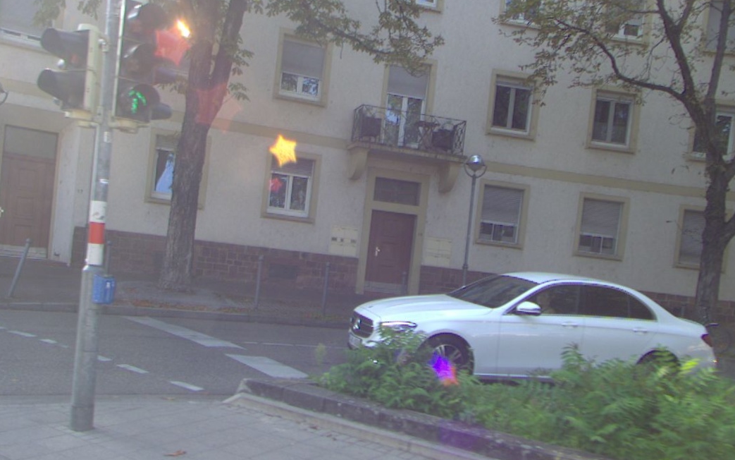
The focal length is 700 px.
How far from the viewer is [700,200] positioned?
20.8 m

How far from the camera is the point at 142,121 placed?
496cm

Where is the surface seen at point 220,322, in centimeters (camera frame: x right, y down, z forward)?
(-261, 156, 1211)

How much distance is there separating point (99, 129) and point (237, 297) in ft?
33.2

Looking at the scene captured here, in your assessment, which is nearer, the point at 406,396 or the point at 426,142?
the point at 406,396

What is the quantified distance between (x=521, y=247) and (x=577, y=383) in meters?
15.1

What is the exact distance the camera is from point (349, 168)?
19195 mm

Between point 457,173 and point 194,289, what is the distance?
8.23m

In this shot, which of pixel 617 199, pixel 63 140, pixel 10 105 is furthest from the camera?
pixel 617 199

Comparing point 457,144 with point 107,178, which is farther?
point 457,144

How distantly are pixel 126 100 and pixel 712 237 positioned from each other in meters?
16.1

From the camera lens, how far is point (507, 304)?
841 cm

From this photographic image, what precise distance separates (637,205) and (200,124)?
13.2m

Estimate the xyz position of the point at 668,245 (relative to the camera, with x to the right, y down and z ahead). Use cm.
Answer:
(877, 45, 2081)

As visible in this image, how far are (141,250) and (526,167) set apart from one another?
35.9ft

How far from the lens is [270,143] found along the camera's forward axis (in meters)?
18.4

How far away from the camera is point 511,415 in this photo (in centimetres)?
569

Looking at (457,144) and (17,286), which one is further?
(457,144)

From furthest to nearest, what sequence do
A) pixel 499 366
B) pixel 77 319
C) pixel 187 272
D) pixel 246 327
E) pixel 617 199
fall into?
pixel 617 199, pixel 187 272, pixel 246 327, pixel 77 319, pixel 499 366

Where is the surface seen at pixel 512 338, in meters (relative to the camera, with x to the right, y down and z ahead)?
(1.71, 1.24, 8.28)

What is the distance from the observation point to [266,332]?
36.5 feet

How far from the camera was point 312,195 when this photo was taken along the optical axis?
1892 centimetres

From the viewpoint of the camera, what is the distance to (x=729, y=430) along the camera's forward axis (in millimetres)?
4681
